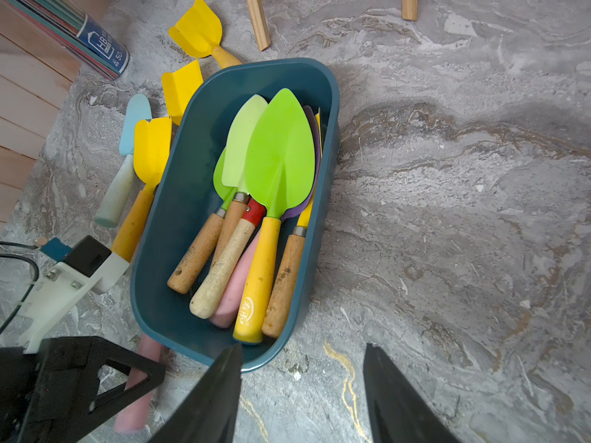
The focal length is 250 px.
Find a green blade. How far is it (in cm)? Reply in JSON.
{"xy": [280, 150], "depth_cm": 24.0}
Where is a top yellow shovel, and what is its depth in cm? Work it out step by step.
Position in the image: (197, 33)
Edge pixels: (190, 56), (221, 28)
Span in the image = sqrt((221 - 190)^2 + (56 - 28)^2) = 42 px
Actual span: about 6.1 cm
Distance from the camera = focal length * actual span / span in the image = 250 * 6.1 / 42 = 36.3 cm
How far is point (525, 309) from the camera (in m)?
0.179
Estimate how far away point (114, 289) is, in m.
0.324
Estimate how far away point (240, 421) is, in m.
0.228
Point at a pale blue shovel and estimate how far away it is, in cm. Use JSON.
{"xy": [108, 214], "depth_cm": 31.1}
